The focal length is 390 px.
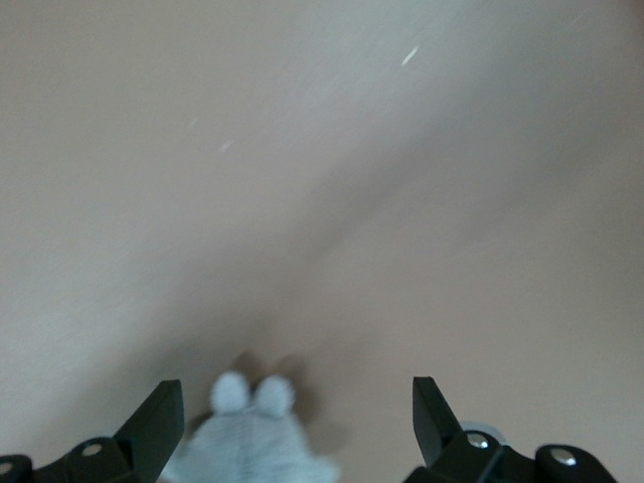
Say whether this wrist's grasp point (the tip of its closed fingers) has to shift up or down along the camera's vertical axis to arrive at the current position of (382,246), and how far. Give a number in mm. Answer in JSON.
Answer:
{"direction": "up", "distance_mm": 58}

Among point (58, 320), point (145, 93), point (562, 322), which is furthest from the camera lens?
point (562, 322)

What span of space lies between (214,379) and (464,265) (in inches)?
7.69

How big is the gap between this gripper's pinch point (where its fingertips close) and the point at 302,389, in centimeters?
12.8

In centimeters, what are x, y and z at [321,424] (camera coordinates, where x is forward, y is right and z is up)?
(29.2, -0.2, -13.6)

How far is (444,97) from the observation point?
0.838 ft

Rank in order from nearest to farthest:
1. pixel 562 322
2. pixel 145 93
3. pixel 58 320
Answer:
pixel 145 93 < pixel 58 320 < pixel 562 322

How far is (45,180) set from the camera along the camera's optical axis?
244 millimetres

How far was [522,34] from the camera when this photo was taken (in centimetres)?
25.2

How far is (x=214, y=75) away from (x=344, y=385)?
0.231 meters

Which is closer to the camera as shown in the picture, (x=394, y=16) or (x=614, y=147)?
(x=394, y=16)

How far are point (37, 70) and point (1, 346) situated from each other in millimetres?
180

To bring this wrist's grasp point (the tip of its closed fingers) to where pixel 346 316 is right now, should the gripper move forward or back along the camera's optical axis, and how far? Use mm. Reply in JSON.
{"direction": "forward", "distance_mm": 114}

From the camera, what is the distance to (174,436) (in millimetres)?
140

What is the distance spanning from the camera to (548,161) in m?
0.270

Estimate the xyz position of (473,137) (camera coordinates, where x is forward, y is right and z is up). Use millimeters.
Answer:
(262, 101, 71)

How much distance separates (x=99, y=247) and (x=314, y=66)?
182 mm

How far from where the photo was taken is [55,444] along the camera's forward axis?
27.2cm

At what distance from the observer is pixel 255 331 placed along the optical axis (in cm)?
27.4

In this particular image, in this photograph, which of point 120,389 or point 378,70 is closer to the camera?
point 378,70

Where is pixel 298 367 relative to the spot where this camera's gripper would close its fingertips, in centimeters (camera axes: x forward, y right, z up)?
(11.7, -0.8, -3.0)

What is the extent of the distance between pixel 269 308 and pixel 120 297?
0.100m

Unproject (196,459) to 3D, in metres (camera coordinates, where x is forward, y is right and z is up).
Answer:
(0.229, -0.076, -0.129)

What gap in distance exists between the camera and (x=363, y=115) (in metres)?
0.253

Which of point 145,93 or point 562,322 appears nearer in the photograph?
point 145,93

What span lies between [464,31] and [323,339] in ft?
0.745

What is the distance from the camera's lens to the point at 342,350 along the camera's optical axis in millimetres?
283
